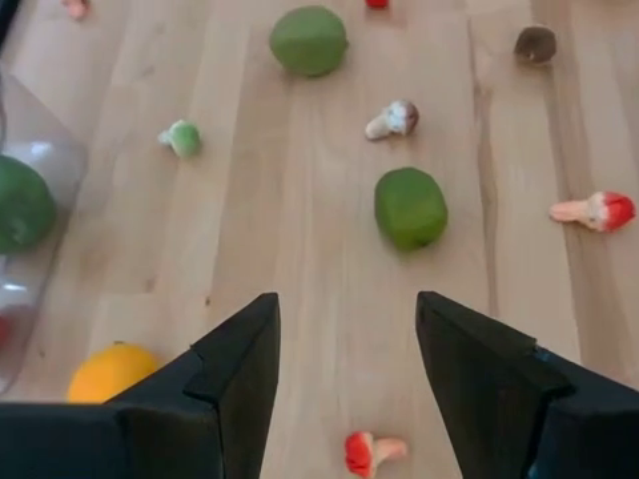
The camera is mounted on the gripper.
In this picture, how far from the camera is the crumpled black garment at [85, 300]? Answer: I don't see any crumpled black garment in this image.
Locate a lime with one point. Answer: [412, 208]
